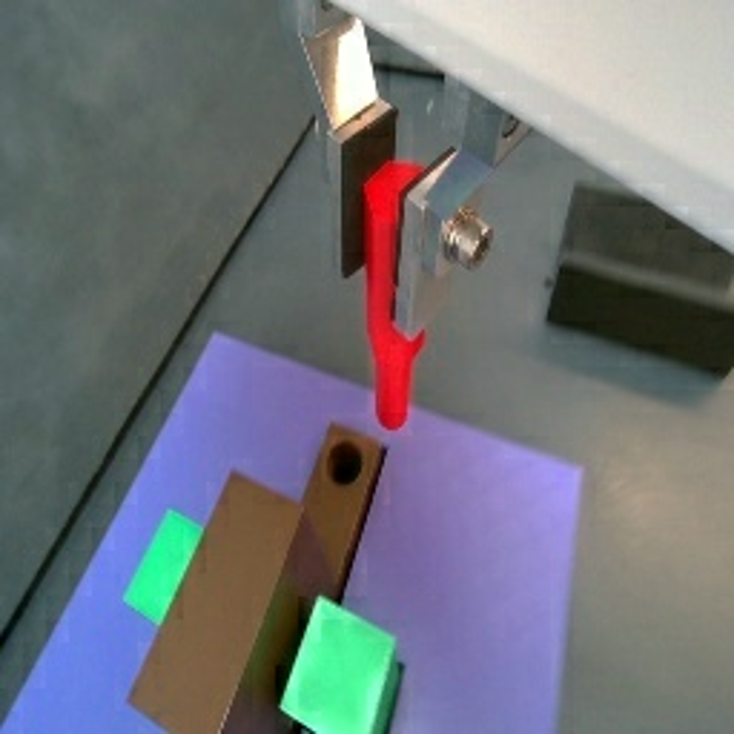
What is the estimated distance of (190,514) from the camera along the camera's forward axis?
0.796ft

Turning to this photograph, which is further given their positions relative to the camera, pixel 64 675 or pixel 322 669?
pixel 64 675

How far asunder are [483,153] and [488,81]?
28 mm

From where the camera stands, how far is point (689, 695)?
227 millimetres

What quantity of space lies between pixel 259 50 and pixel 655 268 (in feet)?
1.288

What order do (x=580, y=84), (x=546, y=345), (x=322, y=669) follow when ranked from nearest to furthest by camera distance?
1. (x=580, y=84)
2. (x=322, y=669)
3. (x=546, y=345)

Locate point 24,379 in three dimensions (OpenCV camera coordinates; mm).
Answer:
(-224, 5, 298)

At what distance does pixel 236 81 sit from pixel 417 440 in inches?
13.20

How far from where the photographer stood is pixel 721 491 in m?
0.271

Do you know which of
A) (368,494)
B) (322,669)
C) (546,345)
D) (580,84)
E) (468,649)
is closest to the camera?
(580,84)

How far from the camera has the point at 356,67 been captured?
0.124 m

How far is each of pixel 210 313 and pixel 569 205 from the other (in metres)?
0.304

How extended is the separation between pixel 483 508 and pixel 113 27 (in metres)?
0.398

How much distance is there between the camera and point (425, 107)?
0.486 meters

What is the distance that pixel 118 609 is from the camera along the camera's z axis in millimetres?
223

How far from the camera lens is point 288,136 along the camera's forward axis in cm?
46.4

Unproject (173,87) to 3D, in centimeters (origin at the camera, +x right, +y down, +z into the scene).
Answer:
(-16.2, -18.6, 39.0)

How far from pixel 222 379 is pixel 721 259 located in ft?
1.180

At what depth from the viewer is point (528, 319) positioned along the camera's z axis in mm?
345

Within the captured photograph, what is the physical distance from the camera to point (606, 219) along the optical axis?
34.9 cm

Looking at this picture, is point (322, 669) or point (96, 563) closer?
point (322, 669)

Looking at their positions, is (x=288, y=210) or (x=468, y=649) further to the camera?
(x=288, y=210)

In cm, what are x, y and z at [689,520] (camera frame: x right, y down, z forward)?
(19.8, 6.7, 26.5)
